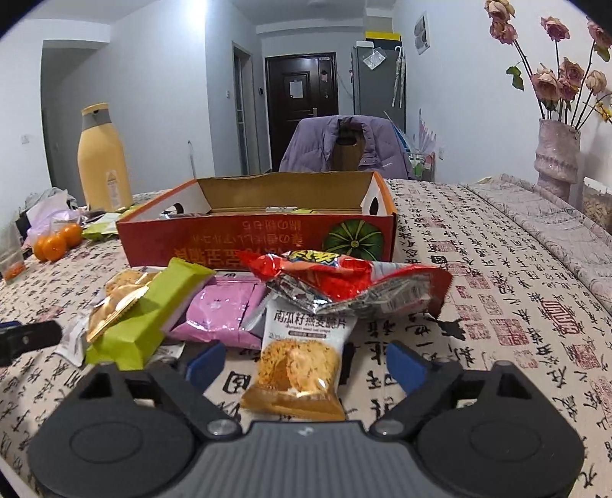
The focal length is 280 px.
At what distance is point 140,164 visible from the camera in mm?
2628

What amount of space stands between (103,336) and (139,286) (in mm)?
51

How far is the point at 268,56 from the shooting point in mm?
3623

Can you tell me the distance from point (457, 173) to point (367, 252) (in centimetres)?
156.0

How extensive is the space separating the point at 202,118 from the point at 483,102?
2.461 m

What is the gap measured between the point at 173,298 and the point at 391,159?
1.175m

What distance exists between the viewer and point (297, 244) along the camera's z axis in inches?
10.76

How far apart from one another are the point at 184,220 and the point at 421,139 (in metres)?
2.410

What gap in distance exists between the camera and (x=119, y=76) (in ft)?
6.771

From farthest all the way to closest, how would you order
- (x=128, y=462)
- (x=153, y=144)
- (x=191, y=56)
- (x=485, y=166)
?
(x=153, y=144) > (x=191, y=56) > (x=485, y=166) > (x=128, y=462)

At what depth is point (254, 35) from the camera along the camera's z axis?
316.6cm

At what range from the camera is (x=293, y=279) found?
0.188 meters

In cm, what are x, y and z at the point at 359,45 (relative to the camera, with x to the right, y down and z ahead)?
(55.1, -243.3, 222.3)

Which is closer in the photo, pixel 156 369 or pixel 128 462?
pixel 128 462

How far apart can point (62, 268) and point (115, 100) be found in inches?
128.06

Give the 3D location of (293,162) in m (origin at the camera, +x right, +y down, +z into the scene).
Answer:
(-0.063, -0.517, 1.221)

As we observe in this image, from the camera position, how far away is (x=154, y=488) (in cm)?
3.4

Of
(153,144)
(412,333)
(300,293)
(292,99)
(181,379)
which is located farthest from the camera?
(292,99)

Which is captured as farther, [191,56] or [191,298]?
[191,56]

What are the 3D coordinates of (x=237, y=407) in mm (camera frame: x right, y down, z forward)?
(-44, 83, 165)

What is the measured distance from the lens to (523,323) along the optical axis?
20.7 centimetres

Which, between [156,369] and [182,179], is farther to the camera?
[182,179]

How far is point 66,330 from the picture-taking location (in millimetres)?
209
